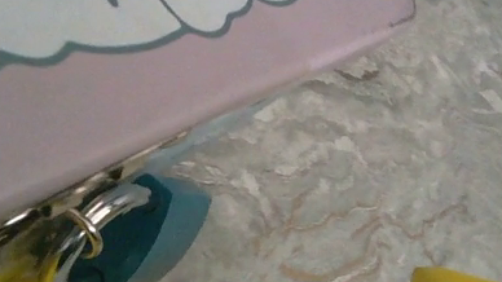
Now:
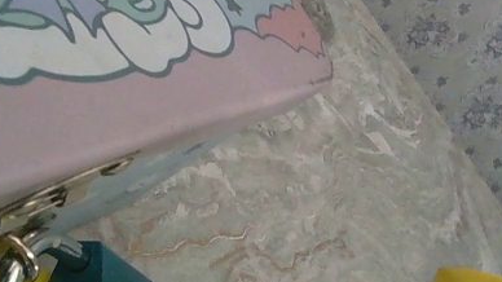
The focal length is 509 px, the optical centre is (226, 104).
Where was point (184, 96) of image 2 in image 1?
moved
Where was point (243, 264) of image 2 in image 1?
[379, 233]
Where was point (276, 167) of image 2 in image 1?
[399, 135]
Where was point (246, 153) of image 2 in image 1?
[373, 123]
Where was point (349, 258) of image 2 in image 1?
[471, 222]
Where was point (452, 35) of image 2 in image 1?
out of view
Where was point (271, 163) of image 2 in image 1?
[394, 132]
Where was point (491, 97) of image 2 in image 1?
out of view
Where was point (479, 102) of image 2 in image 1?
out of view
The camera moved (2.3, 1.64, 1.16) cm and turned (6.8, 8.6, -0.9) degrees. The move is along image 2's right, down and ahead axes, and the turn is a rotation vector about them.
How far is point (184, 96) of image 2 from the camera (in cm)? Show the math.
Match in image 1: it moved, so can't triangulate
Depth by eye ≈ 7.9 cm
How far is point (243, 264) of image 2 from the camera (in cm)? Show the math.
Match in image 1: (379, 233)
Lens distortion: small
Corrected for the turn = (379, 233) rotated by (-6.8, -8.6, 0.9) degrees = (300, 296)
Shift in x = 300 − 243 = 57 px
Pixels from centre = 300 − 226 = 74 px
Depth = (focal length × move right − pixels from centre × move ahead) ÷ shift = (509 × 2.3 − 74 × 1.16) ÷ 57 = (1170.7 − 85.84) ÷ 57 = 1084.86 ÷ 57 = 19.0 cm
